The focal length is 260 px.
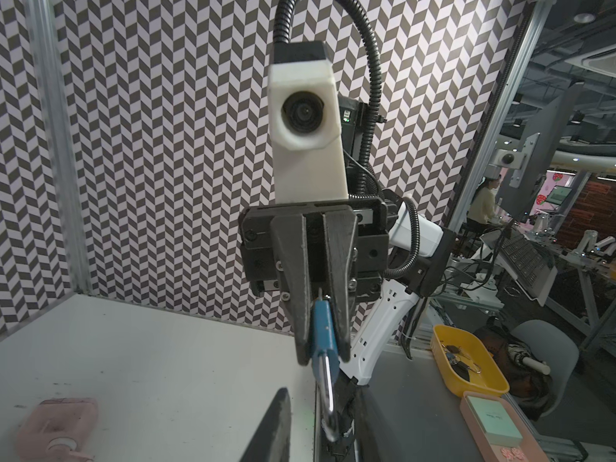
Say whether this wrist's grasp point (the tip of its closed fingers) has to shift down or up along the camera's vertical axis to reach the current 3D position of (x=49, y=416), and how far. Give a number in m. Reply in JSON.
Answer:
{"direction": "down", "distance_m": 0.216}

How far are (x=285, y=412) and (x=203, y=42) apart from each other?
2.381 feet

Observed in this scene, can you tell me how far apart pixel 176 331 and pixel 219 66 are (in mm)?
618

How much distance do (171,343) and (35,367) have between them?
0.238 m

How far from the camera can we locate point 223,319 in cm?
78.5

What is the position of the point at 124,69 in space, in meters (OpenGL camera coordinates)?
(-0.409, 0.336, -0.637)

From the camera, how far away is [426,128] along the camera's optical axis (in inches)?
24.97

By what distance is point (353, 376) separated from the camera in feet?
1.498

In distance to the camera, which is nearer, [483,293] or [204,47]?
[204,47]

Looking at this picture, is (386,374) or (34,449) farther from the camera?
(386,374)

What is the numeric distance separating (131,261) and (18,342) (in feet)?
0.893

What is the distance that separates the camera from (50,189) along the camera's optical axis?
0.680m

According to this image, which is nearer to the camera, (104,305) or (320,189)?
(320,189)

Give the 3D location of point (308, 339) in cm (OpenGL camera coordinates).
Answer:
(0.1, -4.3, -10.6)

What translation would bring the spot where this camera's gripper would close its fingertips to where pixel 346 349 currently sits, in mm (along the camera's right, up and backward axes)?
(12, 13, -14)

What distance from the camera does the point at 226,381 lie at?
0.578m

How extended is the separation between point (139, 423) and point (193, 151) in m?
0.562

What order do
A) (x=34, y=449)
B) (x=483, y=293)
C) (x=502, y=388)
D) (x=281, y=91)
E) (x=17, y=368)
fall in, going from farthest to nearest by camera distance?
(x=483, y=293), (x=502, y=388), (x=17, y=368), (x=34, y=449), (x=281, y=91)

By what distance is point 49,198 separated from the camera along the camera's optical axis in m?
0.680

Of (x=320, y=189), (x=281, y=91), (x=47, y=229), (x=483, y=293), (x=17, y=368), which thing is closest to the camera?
(x=281, y=91)

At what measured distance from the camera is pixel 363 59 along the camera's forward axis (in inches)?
23.81

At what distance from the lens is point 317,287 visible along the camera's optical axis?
13.7 cm

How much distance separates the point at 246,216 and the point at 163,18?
65.4 centimetres

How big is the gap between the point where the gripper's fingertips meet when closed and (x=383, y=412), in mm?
622

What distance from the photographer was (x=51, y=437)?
0.388 meters

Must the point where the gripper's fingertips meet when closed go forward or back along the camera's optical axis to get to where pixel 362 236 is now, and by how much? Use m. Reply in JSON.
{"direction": "forward", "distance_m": 0.087}

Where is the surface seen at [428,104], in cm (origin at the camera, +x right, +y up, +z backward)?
(28.6, 27.6, -62.0)
